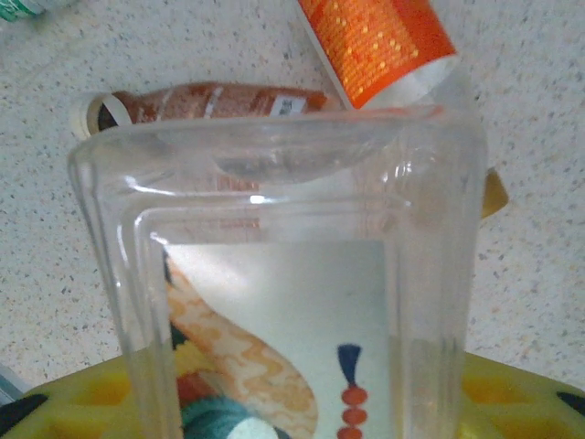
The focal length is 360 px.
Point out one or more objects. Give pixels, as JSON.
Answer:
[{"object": "clear square bottle", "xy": [275, 275]}]

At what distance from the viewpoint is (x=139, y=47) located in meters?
0.246

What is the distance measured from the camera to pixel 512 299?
0.195 metres

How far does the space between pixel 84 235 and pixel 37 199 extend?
0.153ft

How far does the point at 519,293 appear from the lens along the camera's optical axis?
195 mm

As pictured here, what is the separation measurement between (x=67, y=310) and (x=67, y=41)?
192mm

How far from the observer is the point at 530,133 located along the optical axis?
0.200 m

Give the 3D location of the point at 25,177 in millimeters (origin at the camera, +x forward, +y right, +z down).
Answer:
(254, -193, -33)

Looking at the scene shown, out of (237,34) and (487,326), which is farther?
(237,34)

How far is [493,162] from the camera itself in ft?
0.663

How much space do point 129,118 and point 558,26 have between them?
247mm

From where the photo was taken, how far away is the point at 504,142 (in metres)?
0.202

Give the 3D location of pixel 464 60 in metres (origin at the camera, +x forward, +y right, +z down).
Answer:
(0.209, 0.101, -0.096)

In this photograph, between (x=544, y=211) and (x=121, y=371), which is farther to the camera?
(x=544, y=211)

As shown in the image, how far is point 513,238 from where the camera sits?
198 millimetres

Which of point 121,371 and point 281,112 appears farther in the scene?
point 281,112

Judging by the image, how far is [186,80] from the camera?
0.238 m

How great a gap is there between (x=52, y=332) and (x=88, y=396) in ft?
0.726
